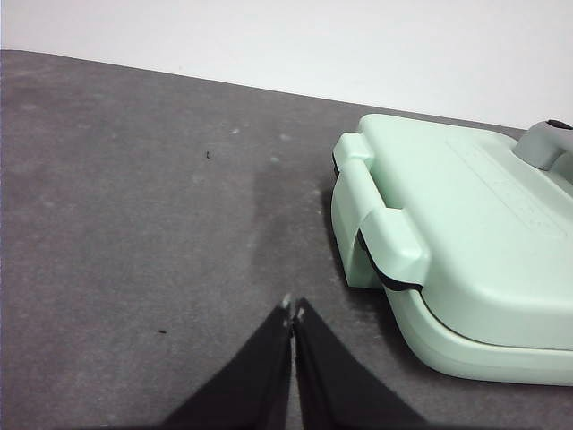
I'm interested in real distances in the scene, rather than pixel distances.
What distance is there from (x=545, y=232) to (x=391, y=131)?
0.154 m

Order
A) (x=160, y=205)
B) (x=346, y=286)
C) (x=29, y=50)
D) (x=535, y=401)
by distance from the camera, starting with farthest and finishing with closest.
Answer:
(x=29, y=50), (x=160, y=205), (x=346, y=286), (x=535, y=401)

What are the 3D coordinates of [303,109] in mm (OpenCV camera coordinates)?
(15, -167, 640)

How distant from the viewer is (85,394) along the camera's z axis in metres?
0.209

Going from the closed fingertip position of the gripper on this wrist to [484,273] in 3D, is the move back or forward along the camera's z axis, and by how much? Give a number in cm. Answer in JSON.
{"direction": "forward", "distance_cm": 9.0}

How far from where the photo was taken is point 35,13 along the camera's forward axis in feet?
1.983

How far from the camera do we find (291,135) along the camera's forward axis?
54.4 centimetres

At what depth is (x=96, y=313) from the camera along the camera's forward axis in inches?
9.92

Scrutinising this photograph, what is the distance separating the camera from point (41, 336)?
232 mm

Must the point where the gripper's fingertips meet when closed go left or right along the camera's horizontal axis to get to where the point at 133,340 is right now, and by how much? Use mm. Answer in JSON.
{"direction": "left", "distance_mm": 95}

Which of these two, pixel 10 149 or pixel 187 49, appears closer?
pixel 10 149

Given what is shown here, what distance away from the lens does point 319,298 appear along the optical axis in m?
0.296

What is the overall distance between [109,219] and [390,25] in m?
0.542

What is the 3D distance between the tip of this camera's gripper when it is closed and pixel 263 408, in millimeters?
49

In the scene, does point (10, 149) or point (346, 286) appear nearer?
point (346, 286)

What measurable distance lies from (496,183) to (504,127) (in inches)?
20.92

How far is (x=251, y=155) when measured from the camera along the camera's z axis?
1.550 feet

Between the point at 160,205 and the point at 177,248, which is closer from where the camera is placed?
the point at 177,248

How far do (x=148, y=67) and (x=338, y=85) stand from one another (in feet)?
1.039

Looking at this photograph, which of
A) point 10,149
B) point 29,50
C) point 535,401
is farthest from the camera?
point 29,50

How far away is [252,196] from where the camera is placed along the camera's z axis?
0.398 meters

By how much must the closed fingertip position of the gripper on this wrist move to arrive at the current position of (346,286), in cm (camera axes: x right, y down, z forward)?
(4.0, 2.5, 18.9)

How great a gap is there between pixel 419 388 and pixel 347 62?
566 mm

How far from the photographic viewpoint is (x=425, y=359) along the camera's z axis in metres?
0.237

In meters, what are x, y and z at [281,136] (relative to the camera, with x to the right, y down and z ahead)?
(-0.015, -0.104, 0.535)

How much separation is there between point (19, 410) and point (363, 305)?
0.213m

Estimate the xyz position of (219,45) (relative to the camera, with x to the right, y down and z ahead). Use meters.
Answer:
(-0.117, -0.272, 0.652)
